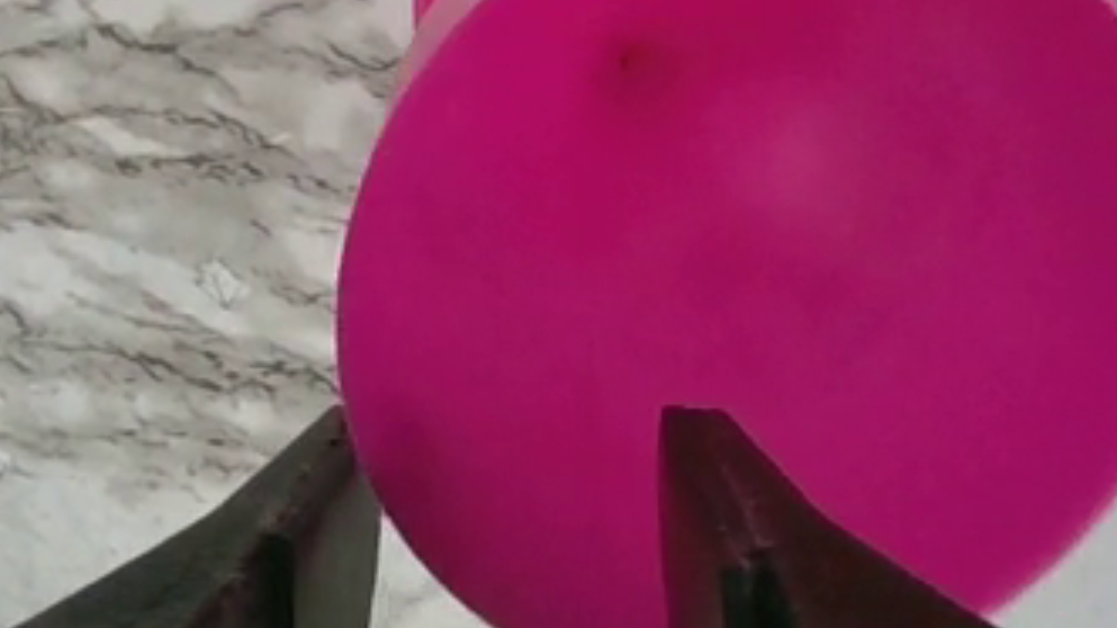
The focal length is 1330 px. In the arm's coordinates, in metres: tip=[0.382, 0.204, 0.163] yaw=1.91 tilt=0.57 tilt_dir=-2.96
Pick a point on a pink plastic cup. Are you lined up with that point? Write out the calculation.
Pink plastic cup: at (794, 143)
Where the gripper would land: (519, 429)
Gap right in the picture ≈ 0.034 m
Gap up in the picture ≈ 0.029 m
Picture right, in the arm's axes = (cos(yaw), sin(yaw)) = (cos(1.91), sin(1.91)) = (-0.333, 0.943)
Picture up, in the arm's axes = (-sin(yaw), cos(yaw)) = (-0.943, -0.333)
Move = gap right × picture right + gap up × picture up = 0.034 × (-0.333, 0.943) + 0.029 × (-0.943, -0.333) = (-0.039, 0.022) m
New position = tip + move = (0.382, 0.204) + (-0.039, 0.022) = (0.343, 0.226) m
Length of the move = √((-0.039)² + 0.022²) = 0.045 m
Lined up (within 0.02 m)? 0.045 ≥ 0.02, so no
